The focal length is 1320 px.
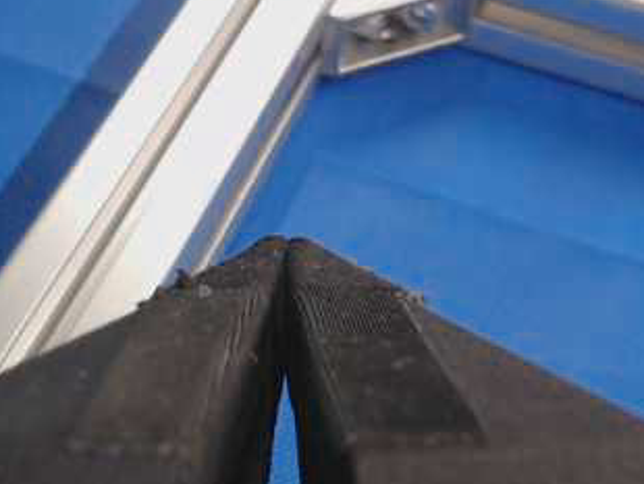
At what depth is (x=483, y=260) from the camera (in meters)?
0.250

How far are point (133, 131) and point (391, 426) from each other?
15.1 cm

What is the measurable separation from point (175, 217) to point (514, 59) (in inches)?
4.08

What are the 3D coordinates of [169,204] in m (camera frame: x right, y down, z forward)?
(-0.025, -0.006, 0.215)

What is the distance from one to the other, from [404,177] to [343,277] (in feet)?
0.448

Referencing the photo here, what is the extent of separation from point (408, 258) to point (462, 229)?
0.52 inches

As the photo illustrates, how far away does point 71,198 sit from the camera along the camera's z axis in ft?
0.687

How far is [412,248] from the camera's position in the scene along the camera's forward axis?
0.250m

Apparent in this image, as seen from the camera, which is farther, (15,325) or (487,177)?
(487,177)

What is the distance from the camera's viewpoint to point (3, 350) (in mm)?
189

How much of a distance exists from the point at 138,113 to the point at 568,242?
0.087 metres

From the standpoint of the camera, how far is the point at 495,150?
10.60 inches

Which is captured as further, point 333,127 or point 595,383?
point 333,127

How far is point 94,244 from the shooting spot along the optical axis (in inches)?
8.20

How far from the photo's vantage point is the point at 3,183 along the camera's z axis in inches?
9.82

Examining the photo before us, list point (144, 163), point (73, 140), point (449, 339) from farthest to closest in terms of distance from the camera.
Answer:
point (73, 140), point (144, 163), point (449, 339)

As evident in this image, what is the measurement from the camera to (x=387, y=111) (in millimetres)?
273

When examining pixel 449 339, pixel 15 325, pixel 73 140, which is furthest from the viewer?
pixel 73 140

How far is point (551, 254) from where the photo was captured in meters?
0.253

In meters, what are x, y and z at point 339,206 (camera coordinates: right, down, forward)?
(0.003, -0.007, 0.255)

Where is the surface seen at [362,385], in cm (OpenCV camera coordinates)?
(0.3, 1.0, 8.8)

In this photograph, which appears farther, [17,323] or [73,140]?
[73,140]

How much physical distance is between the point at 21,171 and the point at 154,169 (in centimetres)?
4.0
